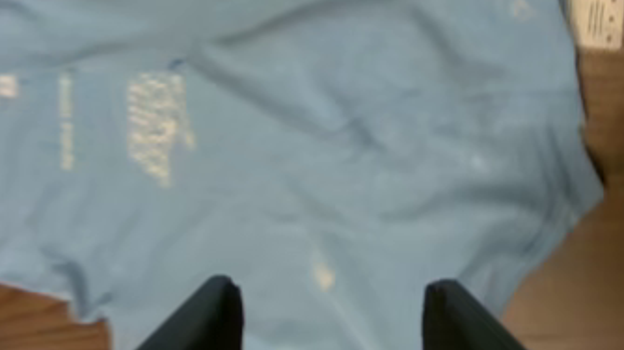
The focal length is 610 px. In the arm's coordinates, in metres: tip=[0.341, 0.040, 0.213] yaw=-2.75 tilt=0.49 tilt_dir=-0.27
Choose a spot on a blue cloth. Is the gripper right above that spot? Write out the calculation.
Blue cloth: at (159, 53)
Spot straight below the gripper: (506, 107)
Offset right in the image ≈ -0.211 m
Offset up in the image ≈ 0.019 m
Image right, in the arm's axes = (cos(yaw), sin(yaw)) = (cos(-2.75), sin(-2.75)) = (-0.924, -0.382)
Image up, in the arm's axes = (-sin(yaw), cos(yaw)) = (0.382, -0.924)
Move = offset right × image right + offset up × image up = -0.211 × (-0.924, -0.382) + 0.019 × (0.382, -0.924) = (0.202, 0.063) m
Goal = tip + move = (0.341, 0.040) + (0.202, 0.063) = (0.543, 0.103) m
Length of the move = √(0.202² + 0.063²) = 0.212 m
Lined up (within 0.02 m)? 0.212 ≥ 0.02, so no
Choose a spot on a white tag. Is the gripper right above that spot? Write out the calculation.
White tag: at (598, 4)
Spot straight below the gripper: (506, 107)
Offset right in the image ≈ 0.038 m
Offset up in the image ≈ 0.049 m
Image right, in the arm's axes = (cos(yaw), sin(yaw)) = (cos(-2.75), sin(-2.75)) = (-0.924, -0.382)
Image up, in the arm's axes = (-sin(yaw), cos(yaw)) = (0.382, -0.924)
Move = offset right × image right + offset up × image up = 0.038 × (-0.924, -0.382) + 0.049 × (0.382, -0.924) = (-0.016, -0.060) m
Goal = tip + move = (0.341, 0.040) + (-0.016, -0.060) = (0.325, -0.020) m
Length of the move = √((-0.016)² + (-0.060)²) = 0.062 m
Lined up (within 0.02 m)? 0.062 ≥ 0.02, so no
